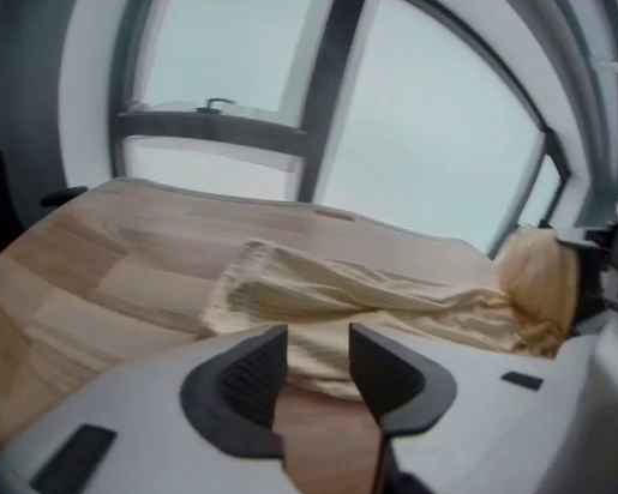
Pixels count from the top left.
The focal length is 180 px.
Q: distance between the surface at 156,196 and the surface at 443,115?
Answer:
119.5 cm.
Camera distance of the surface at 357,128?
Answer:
68.1 cm.
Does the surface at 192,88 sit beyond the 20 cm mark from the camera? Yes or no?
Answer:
Yes.
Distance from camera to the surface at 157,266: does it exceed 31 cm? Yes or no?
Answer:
No.
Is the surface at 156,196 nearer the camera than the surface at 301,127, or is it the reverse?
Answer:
The surface at 156,196.
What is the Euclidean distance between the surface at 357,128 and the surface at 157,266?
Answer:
83.3 cm.
